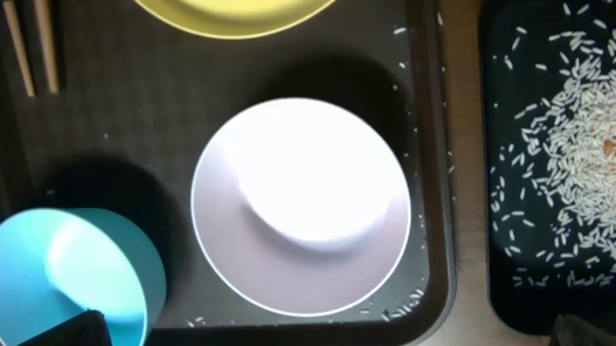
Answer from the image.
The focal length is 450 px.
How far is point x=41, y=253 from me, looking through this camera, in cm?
31.9

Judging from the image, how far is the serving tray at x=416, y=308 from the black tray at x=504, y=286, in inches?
2.2

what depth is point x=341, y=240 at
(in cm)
27.6

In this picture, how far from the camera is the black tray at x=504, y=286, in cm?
26.5

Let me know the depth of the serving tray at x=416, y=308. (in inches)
11.0

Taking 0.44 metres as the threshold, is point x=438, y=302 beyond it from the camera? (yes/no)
No.

